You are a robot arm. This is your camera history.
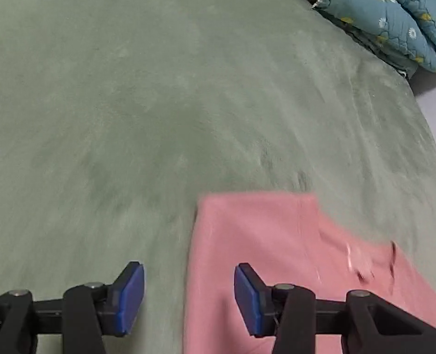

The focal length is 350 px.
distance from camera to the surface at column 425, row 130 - 826mm.
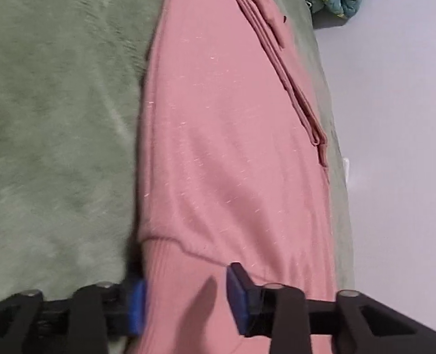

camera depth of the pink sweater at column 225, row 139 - 228mm.
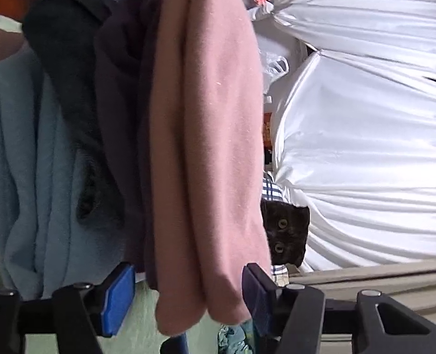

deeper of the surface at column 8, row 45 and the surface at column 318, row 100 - The surface at column 318, row 100.
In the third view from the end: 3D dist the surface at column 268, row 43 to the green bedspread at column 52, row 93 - 331mm.
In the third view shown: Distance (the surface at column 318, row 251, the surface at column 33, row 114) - 2008mm.
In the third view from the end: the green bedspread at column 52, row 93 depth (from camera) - 217mm.
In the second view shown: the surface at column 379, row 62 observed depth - 1147mm.
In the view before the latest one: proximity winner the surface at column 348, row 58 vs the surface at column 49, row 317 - The surface at column 49, row 317.
